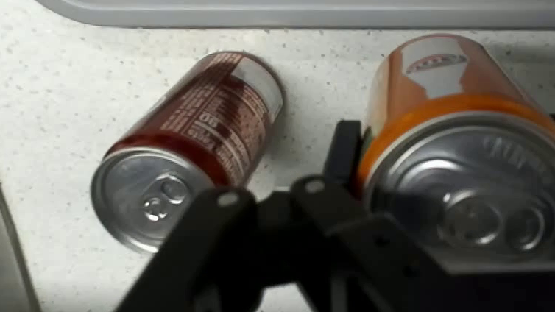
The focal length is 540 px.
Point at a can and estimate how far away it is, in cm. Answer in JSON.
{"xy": [190, 149], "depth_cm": 20.7}
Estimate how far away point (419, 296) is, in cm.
7.9
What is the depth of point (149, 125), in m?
0.215
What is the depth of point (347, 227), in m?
0.100
